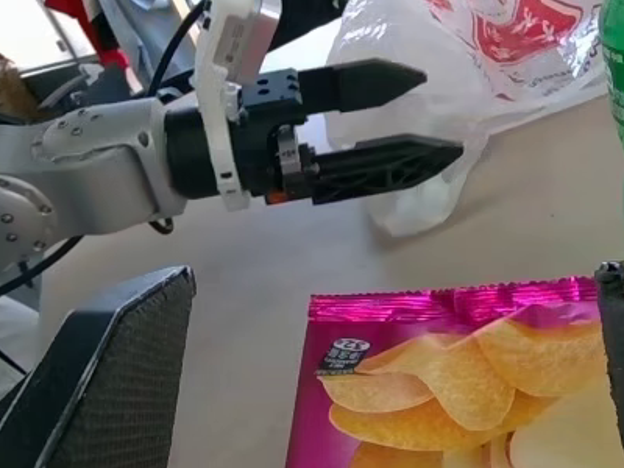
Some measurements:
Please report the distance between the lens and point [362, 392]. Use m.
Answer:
0.201 metres
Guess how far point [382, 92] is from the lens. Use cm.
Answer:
33.6 centimetres
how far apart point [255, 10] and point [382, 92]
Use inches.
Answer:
3.9 inches
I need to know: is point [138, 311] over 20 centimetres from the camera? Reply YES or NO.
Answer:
NO
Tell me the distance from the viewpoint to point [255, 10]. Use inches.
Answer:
10.3 inches
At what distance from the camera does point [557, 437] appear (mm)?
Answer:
159 millimetres
